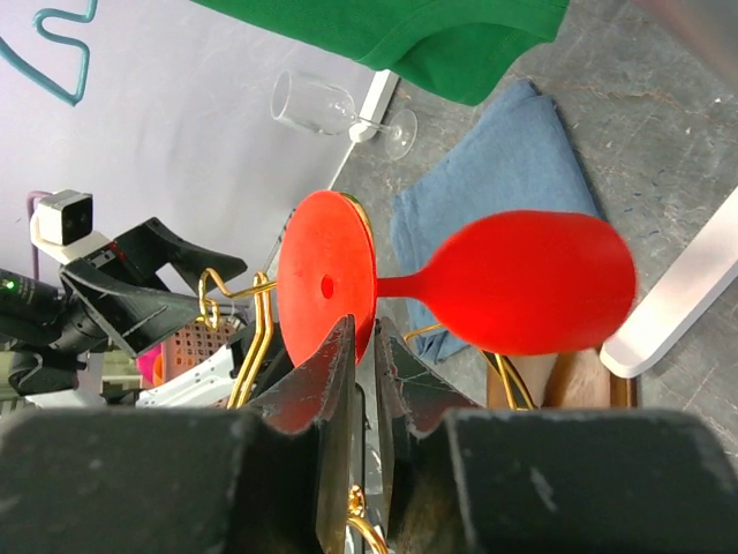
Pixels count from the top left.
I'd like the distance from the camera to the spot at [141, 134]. In camera coordinates, the spot at [141, 134] has a depth of 26.5 in.
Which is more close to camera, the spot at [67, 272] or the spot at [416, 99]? When the spot at [67, 272] and the spot at [416, 99] are compared by distance to the camera, the closer is the spot at [67, 272].
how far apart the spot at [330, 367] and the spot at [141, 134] Straight-line distance, the spot at [330, 367] to the spot at [141, 134]: 27.8 in.
